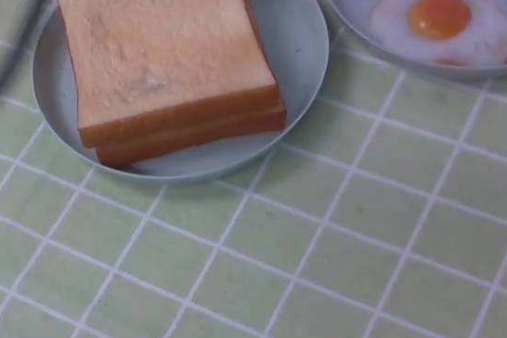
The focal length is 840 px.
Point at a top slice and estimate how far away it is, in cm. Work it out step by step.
Pixel: (163, 43)
Edges: (74, 70), (254, 27)
Apparent span = sqrt((254 - 74)^2 + (70 - 27)^2) = 185 px
Actual span ≈ 11.0 cm
Depth = focal length * actual span / apparent span = 840 * 11.0 / 185 = 49.9 cm
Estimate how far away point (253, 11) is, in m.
0.557
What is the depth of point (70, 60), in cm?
56.1
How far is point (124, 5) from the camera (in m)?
0.522
